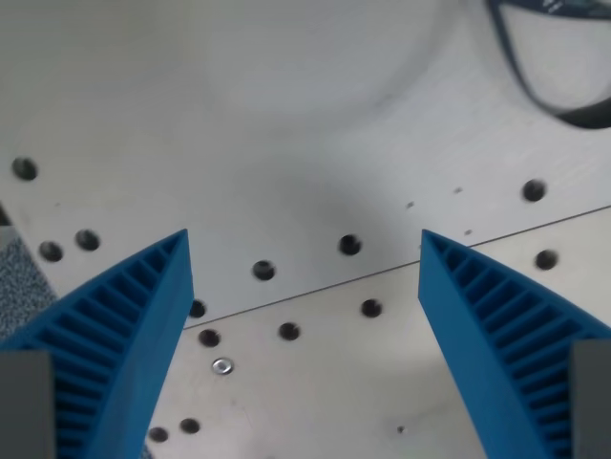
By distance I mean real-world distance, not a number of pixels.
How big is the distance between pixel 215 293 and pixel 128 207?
9.5 centimetres

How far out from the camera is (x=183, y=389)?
500 millimetres

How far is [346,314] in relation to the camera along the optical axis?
472 mm

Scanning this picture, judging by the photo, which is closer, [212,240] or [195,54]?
[195,54]

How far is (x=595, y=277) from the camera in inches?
18.24

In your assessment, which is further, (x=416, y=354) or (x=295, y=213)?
(x=416, y=354)

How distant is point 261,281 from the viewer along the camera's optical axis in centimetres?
45.7

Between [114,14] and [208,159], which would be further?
[208,159]

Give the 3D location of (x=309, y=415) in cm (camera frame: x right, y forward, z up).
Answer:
(0.1, 51.6, -16.0)

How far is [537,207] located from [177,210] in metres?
0.269

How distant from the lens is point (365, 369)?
49.6cm

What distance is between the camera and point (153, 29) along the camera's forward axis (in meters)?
0.373

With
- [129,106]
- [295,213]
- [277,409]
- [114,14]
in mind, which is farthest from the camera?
[277,409]

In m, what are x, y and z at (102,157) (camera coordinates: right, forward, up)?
(-0.145, 0.410, 0.055)

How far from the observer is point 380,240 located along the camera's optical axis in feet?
1.455

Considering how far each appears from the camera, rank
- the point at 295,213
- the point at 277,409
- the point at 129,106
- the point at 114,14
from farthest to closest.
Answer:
the point at 277,409 → the point at 295,213 → the point at 129,106 → the point at 114,14

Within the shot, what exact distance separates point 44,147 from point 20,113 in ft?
0.088

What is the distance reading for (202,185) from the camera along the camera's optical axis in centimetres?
42.1

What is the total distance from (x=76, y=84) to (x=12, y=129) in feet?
0.188

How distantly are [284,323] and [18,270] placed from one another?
1.251 metres

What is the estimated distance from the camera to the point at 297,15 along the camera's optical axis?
1.219 feet

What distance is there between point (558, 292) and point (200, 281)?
0.287m

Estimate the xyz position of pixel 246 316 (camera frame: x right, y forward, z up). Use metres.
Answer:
(-0.050, 0.470, -0.066)
